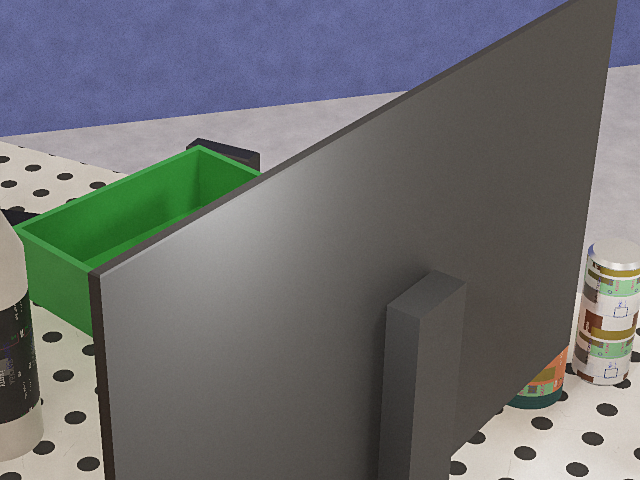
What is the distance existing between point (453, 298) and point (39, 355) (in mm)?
543

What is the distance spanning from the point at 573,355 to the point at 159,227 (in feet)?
1.60

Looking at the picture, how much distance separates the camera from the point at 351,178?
746 millimetres

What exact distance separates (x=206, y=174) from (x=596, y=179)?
2.27 metres

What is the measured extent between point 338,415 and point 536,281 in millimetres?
261

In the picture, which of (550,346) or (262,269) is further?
(550,346)

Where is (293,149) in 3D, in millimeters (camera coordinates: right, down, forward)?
(-74, -254, 3688)

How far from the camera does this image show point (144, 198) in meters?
1.43

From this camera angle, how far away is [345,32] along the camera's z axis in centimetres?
388.7

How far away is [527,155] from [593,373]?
356mm

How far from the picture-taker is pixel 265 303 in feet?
2.35

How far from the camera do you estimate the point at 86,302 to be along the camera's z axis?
1261 millimetres

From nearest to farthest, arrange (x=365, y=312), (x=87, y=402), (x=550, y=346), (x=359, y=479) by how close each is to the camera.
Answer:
(x=365, y=312) → (x=359, y=479) → (x=550, y=346) → (x=87, y=402)

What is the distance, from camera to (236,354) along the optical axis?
27.89 inches

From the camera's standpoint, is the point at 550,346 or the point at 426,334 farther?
the point at 550,346

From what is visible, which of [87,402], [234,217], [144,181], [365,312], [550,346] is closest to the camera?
[234,217]

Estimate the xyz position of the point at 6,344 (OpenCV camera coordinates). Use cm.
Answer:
(-25.4, 8.5, 106.4)

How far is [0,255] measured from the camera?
3.382 ft

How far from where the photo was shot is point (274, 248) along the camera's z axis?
705mm

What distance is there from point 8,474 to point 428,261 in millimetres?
452

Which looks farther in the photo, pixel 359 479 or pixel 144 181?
pixel 144 181

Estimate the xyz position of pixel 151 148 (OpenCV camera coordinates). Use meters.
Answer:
(-0.472, -0.256, 3.676)

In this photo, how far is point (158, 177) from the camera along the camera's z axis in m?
1.43
